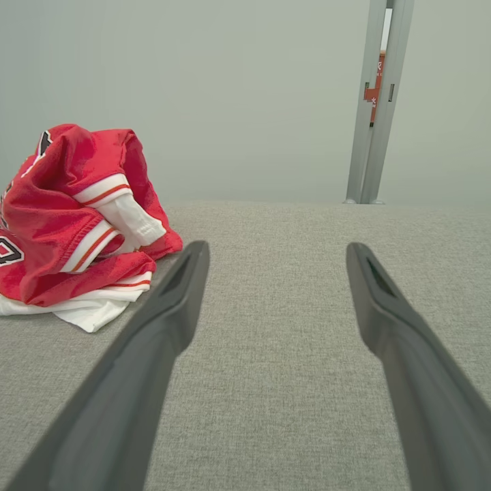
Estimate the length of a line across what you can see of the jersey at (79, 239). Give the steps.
Physical span ≈ 18.6 cm
Edges: (30, 314), (141, 146)
Span in pixels = √((141 - 30)² + (314 - 146)²) = 201 px
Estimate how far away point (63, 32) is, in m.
0.64
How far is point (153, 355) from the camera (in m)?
0.07
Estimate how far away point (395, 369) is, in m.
0.07
